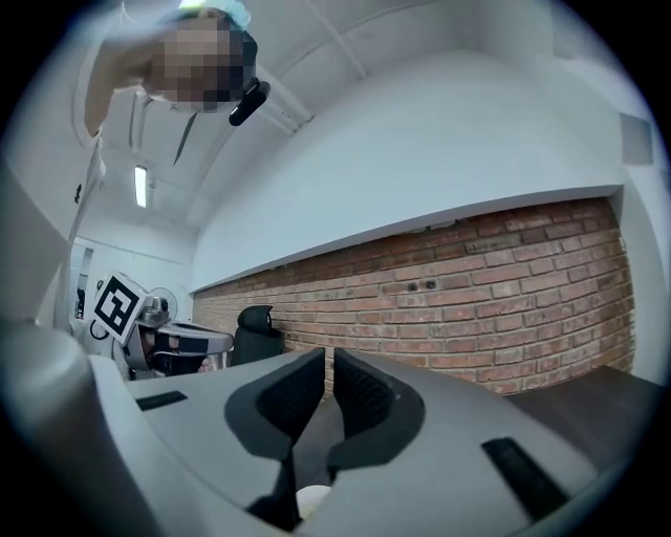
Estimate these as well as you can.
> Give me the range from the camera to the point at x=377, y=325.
0.642m
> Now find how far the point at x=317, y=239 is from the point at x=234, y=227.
1.313m
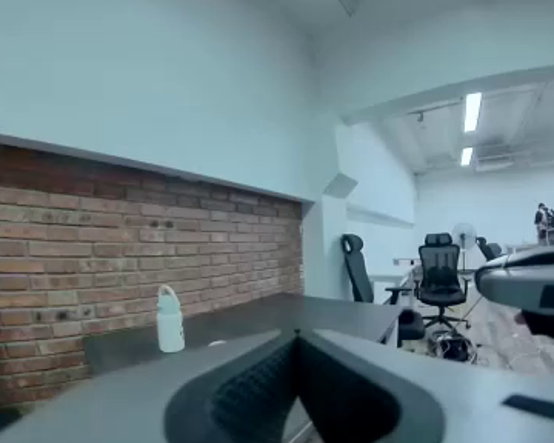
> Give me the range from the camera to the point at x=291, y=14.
1.708m
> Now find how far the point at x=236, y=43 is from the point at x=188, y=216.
1.095m
